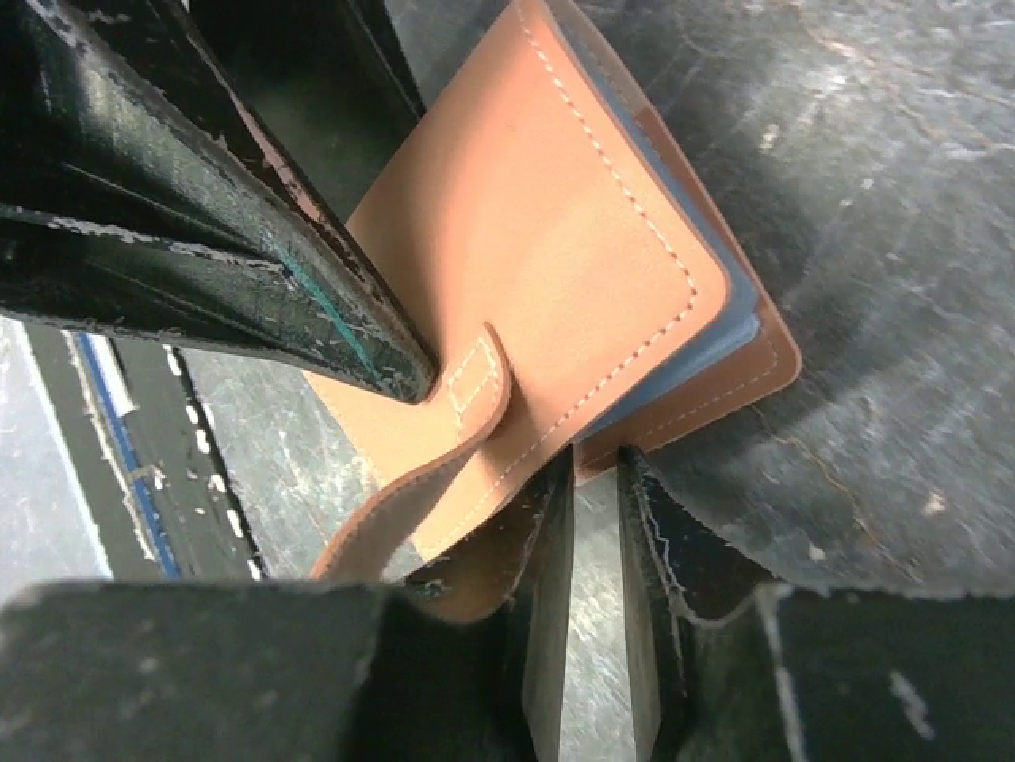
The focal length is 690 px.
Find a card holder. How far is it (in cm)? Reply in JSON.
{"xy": [543, 234], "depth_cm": 11.1}
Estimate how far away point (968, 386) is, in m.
0.12
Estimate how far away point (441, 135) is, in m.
0.12
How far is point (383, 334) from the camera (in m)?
0.13
